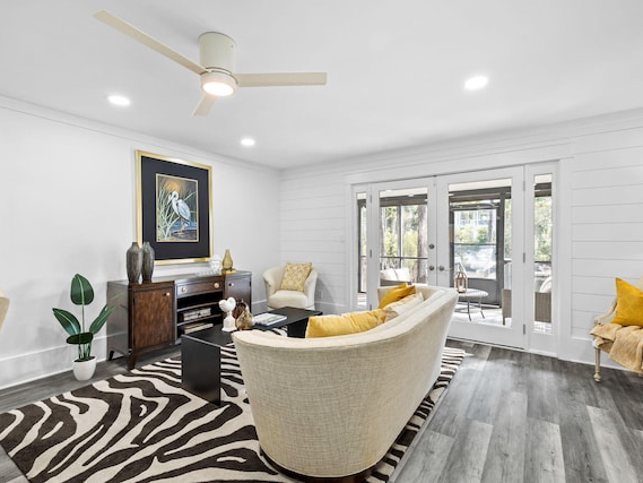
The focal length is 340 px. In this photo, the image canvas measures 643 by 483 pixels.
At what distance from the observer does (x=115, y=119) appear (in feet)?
11.0

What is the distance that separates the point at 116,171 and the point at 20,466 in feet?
8.90

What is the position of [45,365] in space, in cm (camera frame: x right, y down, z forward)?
(-251, 113, 305)

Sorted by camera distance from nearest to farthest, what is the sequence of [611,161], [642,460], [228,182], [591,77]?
[642,460] < [591,77] < [611,161] < [228,182]

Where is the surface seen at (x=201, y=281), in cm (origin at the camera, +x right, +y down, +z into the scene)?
(-136, 45, 384)

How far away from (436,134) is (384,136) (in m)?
0.58

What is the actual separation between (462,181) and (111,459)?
412cm

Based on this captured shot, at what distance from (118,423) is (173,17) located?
8.23ft

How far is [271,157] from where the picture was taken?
494 centimetres

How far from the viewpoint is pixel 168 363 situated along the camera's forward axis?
3270 millimetres

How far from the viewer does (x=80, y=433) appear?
6.90 feet

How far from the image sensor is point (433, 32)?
203 cm

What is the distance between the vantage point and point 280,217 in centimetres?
578

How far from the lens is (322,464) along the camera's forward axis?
1635mm

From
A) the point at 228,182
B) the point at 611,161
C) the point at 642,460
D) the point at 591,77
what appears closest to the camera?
the point at 642,460

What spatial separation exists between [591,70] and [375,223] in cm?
279

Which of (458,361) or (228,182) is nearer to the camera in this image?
(458,361)

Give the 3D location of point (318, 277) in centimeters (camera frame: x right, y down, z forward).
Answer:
(-6, 57, 534)

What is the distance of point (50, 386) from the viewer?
9.28ft

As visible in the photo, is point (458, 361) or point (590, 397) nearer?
point (590, 397)

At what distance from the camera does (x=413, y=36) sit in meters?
2.07

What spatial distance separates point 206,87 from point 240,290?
274 cm
